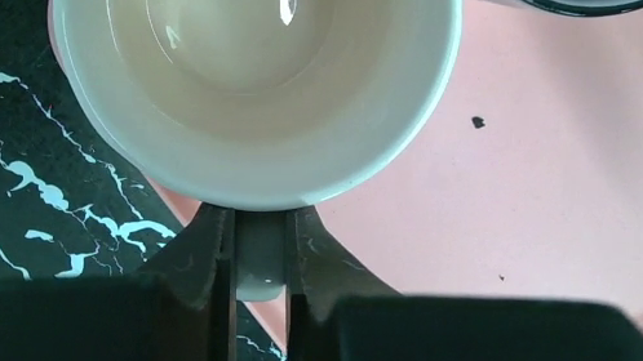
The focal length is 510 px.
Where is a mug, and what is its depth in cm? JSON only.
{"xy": [336, 123], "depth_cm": 12.6}
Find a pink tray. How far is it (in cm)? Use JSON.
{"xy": [557, 200], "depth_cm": 23.3}
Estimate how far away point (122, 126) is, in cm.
11.0
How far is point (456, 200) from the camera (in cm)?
22.7
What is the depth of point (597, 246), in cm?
24.5
